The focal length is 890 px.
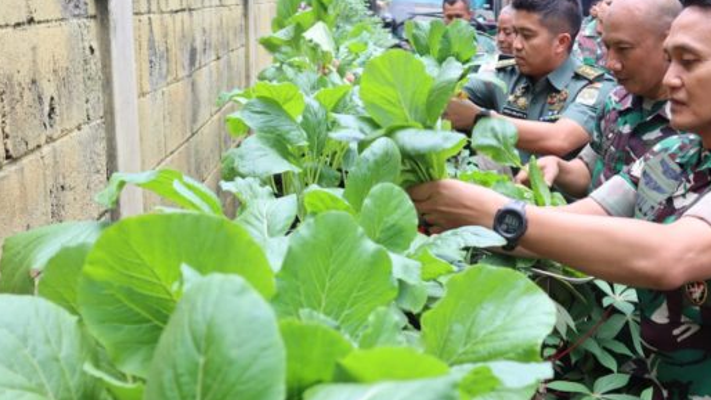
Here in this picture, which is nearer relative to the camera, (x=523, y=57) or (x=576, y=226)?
(x=576, y=226)

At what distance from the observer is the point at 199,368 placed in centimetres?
54

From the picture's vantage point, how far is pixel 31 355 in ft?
2.15

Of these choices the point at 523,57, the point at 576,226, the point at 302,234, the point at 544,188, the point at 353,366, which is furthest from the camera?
the point at 523,57

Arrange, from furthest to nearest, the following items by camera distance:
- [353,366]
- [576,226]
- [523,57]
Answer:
[523,57] > [576,226] > [353,366]

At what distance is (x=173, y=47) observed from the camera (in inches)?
146

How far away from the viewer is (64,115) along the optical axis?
225 centimetres

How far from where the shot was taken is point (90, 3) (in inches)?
98.9

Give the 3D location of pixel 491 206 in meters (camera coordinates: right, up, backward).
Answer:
(0.24, -0.01, -1.57)

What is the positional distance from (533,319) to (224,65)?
4.69 meters

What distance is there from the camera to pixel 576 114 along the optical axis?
333cm

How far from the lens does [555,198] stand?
85.4 inches

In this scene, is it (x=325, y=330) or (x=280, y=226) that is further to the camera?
(x=280, y=226)

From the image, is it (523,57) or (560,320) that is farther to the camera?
(523,57)

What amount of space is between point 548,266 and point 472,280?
1049mm

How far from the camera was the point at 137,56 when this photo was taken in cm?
308

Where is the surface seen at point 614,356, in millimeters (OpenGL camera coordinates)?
(598, -360, -2013)

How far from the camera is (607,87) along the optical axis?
11.2 ft

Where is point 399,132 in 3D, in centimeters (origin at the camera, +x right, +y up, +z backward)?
(6, 10, -131)

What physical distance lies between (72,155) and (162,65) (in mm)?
1237

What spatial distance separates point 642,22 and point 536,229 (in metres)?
1.37

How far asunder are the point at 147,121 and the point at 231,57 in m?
2.37
